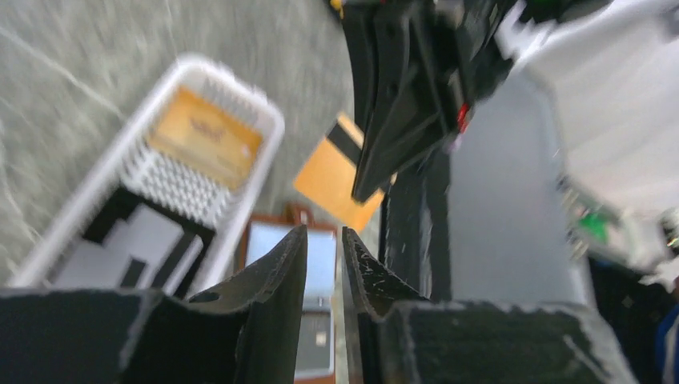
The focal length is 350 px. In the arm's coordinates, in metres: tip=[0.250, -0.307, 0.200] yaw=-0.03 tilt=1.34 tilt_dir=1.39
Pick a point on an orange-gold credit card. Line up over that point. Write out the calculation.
Orange-gold credit card: at (336, 171)
Going straight down, the gripper lands at: (212, 286)
Gap right in the picture ≈ 0.035 m
Gap up in the picture ≈ 0.060 m
Picture right, in the arm's axes = (cos(yaw), sin(yaw)) = (cos(-0.03), sin(-0.03)) = (1.000, -0.030)
Picture up, in the arm's axes = (-sin(yaw), cos(yaw)) = (0.030, 1.000)
Move = gap right · picture right + gap up · picture up = 0.035 · (1.000, -0.030) + 0.060 · (0.030, 1.000) = (0.037, 0.059) m
New position = tip + move = (0.250, -0.307) + (0.037, 0.059) = (0.287, -0.248) m
Length of the move = √(0.037² + 0.059²) = 0.070 m
Lined up already (within 0.02 m)? 0.070 ≥ 0.02, so no
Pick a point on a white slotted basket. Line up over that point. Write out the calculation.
White slotted basket: at (241, 99)
Going straight down, the gripper lands at: (212, 286)
Gap right in the picture ≈ -0.009 m (as if seen from straight overhead; perspective puts the point's pixel right of the landing spot)
Gap up in the picture ≈ 0.164 m
Picture right, in the arm's axes = (cos(yaw), sin(yaw)) = (cos(-0.03), sin(-0.03)) = (1.000, -0.030)
Picture up, in the arm's axes = (-sin(yaw), cos(yaw)) = (0.030, 1.000)
Move = gap right · picture right + gap up · picture up = -0.009 · (1.000, -0.030) + 0.164 · (0.030, 1.000) = (-0.004, 0.164) m
New position = tip + move = (0.250, -0.307) + (-0.004, 0.164) = (0.246, -0.143) m
Length of the move = √((-0.004)² + 0.164²) = 0.164 m
Lined up already (within 0.02 m)? 0.164 ≥ 0.02, so no
